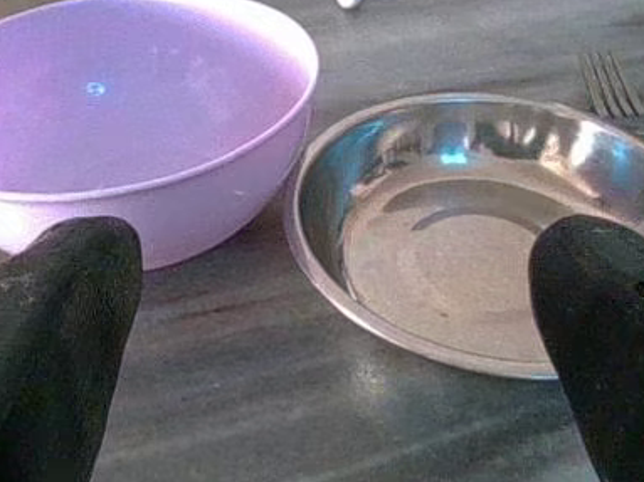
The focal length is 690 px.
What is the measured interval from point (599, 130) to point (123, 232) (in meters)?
0.208

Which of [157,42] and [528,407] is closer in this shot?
[528,407]

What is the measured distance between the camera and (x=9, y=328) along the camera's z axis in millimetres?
67

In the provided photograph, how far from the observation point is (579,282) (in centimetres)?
8.8

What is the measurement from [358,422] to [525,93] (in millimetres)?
199

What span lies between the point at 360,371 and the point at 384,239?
2.12 inches

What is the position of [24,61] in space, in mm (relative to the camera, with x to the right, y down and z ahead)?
(-117, -71, 256)

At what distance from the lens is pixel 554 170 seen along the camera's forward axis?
0.844ft

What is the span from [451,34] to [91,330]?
0.336 m

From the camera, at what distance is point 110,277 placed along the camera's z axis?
0.089 metres

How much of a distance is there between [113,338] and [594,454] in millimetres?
64

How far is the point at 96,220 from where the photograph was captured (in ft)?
0.311

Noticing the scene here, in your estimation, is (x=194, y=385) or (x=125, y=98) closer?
(x=194, y=385)

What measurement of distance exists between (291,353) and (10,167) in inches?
4.79

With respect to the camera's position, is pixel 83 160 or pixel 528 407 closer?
pixel 528 407

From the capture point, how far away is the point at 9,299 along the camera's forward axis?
0.071 m

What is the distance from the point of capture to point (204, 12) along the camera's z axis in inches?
10.50

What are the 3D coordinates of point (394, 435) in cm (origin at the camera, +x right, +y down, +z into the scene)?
(2.0, 5.4, 19.1)

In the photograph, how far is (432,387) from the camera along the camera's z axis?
20.1 centimetres

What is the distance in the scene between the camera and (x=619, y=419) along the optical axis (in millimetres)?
80

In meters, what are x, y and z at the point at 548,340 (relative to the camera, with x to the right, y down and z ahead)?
(0.032, 0.014, 0.098)
